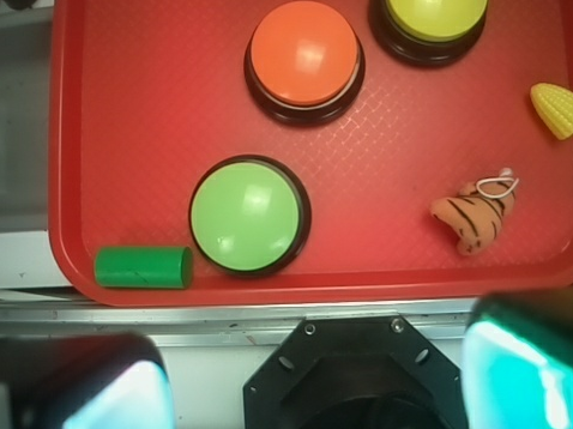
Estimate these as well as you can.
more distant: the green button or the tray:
the tray
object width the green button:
70 mm
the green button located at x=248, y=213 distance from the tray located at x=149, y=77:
138 mm
